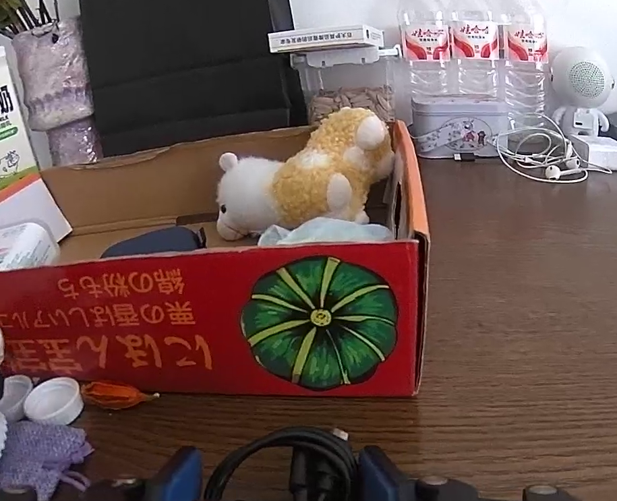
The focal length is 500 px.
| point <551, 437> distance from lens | 6.6 in. |
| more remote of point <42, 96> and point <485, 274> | Point <42, 96>. |
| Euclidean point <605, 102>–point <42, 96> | 29.6 in. |
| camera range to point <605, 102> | 23.0 in. |
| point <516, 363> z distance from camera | 8.3 in. |
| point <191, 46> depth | 21.7 in. |
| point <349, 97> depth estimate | 21.5 in. |
